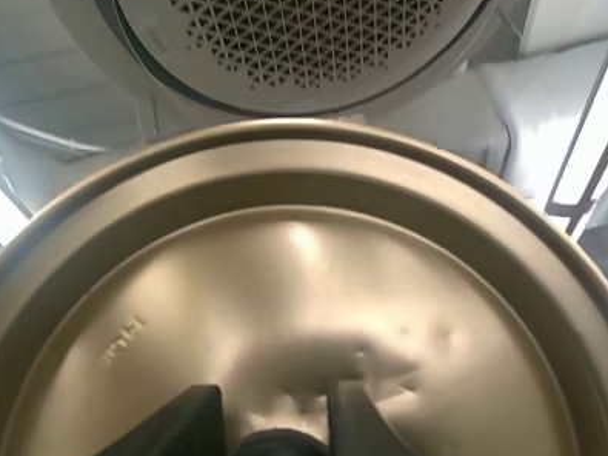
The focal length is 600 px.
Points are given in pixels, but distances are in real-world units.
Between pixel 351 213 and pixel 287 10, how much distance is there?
121.1cm

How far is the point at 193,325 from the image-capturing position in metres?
0.15

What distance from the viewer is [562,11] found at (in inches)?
81.60

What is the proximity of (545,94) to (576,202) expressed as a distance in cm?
43.1

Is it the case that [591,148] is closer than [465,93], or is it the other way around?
[591,148]

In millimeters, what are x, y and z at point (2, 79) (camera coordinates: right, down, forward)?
(-1278, -627, 2685)

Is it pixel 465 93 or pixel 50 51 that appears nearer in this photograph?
pixel 465 93

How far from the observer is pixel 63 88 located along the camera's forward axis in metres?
2.79

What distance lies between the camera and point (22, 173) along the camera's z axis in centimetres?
207.9

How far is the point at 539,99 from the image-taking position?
85.09 inches

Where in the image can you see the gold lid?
(310, 274)

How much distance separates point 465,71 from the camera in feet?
7.25

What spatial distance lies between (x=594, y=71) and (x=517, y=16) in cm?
42.7

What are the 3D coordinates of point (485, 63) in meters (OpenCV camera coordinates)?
(0.679, -0.610, 2.231)

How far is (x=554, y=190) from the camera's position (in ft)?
7.24

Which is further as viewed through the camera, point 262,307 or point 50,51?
point 50,51

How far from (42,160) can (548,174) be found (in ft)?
6.25

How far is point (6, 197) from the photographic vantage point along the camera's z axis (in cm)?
161.1
